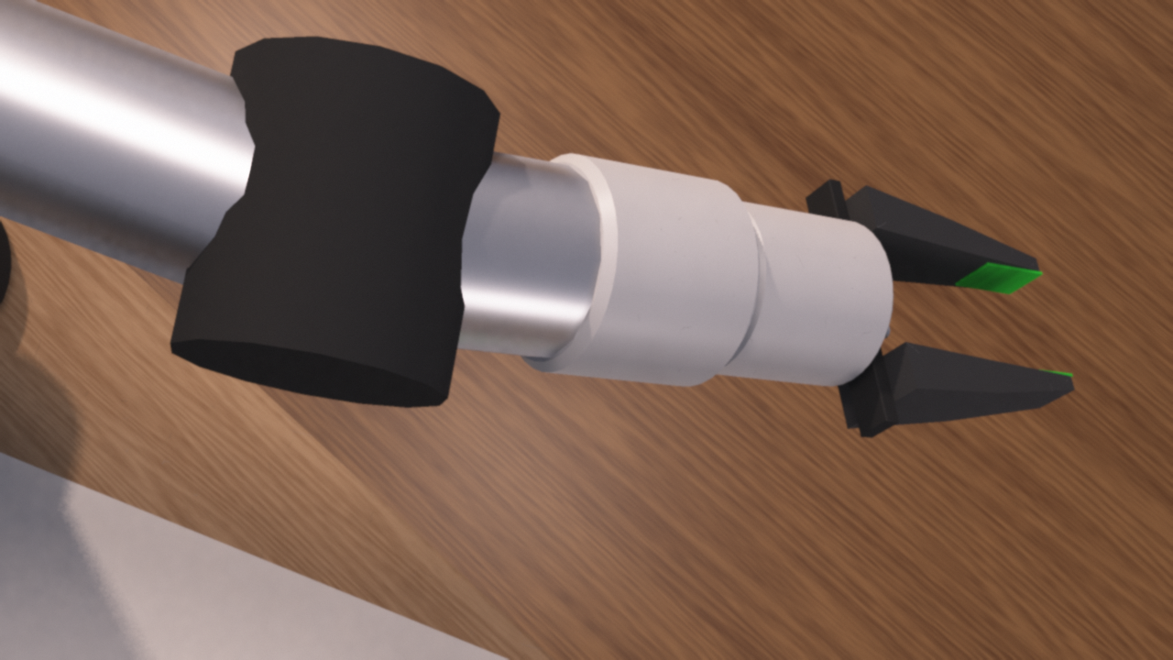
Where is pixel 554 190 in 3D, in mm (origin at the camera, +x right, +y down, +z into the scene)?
(-9, -41, 467)

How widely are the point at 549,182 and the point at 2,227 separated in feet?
1.638

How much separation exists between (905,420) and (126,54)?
292 millimetres

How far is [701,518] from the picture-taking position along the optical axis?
5.226ft

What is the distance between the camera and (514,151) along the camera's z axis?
167.1 centimetres

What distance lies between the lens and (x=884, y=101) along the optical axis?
1.689 m

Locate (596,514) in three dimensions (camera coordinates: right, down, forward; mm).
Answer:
(10, 184, 1592)

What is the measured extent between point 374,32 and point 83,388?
0.912m

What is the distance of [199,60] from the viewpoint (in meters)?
1.687

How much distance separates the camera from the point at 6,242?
86.2 cm

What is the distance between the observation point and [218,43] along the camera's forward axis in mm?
1691

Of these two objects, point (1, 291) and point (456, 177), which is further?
point (1, 291)

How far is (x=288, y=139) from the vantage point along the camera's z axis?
1.385ft

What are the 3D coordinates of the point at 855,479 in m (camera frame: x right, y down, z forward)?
(0.270, 0.151, 1.604)

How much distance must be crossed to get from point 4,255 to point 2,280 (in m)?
0.014

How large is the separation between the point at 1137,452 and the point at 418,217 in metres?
1.340

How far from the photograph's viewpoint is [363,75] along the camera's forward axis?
1.395ft

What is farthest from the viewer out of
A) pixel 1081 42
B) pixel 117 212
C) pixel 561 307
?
pixel 1081 42

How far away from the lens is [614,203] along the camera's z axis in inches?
18.53

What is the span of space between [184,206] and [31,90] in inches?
1.96

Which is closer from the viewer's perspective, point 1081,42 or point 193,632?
point 193,632

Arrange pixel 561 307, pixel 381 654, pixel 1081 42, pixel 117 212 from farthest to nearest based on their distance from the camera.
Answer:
pixel 1081 42, pixel 381 654, pixel 561 307, pixel 117 212
